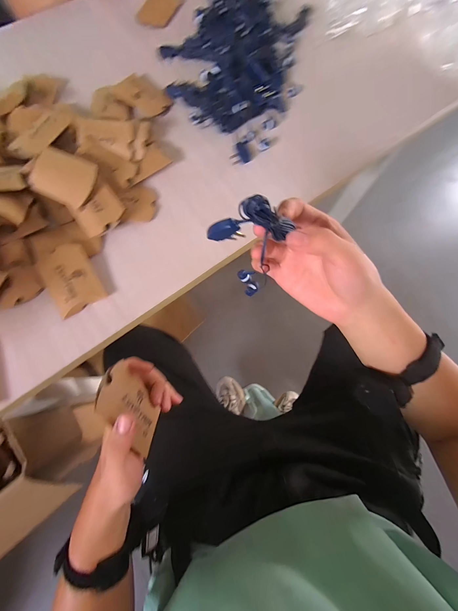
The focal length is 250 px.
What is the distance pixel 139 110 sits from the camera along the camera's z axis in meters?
0.395

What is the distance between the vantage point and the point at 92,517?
24.9 cm

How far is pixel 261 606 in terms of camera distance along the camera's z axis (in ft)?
0.799

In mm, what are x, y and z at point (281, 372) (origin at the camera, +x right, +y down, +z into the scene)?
(212, 272, 1033)

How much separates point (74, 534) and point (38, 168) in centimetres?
42.2

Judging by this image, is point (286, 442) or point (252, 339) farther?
point (252, 339)

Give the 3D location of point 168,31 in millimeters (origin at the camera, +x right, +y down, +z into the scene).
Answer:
(-108, -489, 453)

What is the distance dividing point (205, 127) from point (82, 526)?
20.86 inches

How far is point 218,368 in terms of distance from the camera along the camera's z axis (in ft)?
3.310

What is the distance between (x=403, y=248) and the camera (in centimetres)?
113.6

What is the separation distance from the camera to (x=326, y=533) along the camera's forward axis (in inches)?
11.27

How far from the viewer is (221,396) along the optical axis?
84.5cm

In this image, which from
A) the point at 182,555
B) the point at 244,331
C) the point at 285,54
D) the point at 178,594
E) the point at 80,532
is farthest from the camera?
the point at 244,331

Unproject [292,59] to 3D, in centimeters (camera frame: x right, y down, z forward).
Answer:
(10.9, -42.2, 43.4)

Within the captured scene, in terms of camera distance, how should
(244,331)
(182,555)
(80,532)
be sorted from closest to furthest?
(80,532), (182,555), (244,331)

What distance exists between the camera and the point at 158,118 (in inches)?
15.51

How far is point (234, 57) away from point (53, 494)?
95.7cm

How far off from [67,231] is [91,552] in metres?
0.359

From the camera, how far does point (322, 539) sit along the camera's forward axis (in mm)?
282

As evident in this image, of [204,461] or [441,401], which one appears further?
[204,461]

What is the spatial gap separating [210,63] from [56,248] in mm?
398

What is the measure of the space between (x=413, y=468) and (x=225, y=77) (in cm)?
72.1

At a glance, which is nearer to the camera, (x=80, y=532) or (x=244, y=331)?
(x=80, y=532)
